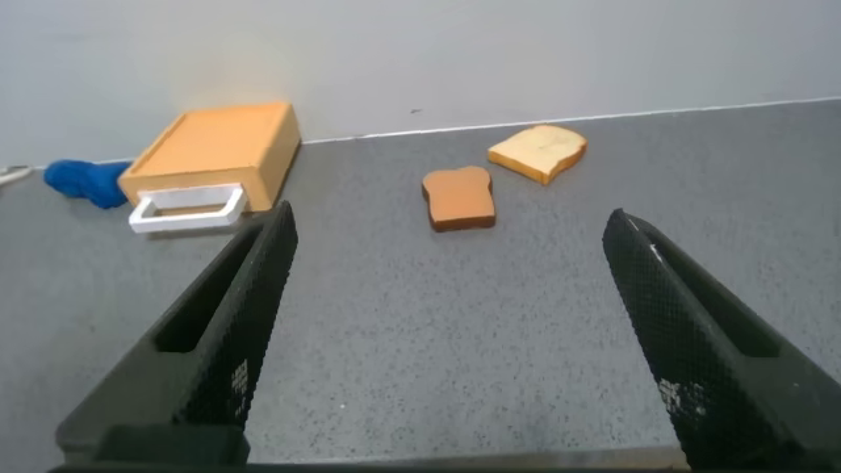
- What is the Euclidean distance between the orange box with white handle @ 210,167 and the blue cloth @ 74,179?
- 29.1cm
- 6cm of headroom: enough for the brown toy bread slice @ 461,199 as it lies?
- yes
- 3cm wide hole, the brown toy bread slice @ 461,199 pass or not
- no
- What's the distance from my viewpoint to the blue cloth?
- 67.3cm
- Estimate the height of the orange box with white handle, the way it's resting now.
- 8.1cm
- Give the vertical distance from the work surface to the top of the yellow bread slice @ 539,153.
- 2.1cm
